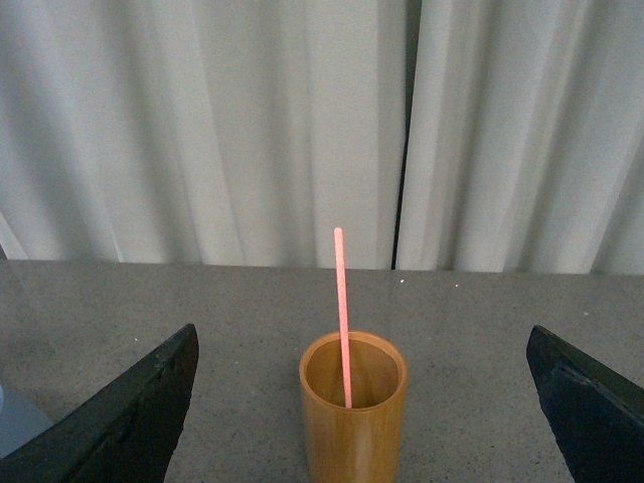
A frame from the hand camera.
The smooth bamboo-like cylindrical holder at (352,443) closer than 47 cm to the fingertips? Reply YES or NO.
YES
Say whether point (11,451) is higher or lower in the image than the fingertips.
lower
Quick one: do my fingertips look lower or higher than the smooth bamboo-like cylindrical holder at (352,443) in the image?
higher
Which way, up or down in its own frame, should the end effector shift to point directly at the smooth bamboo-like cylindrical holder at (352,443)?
down
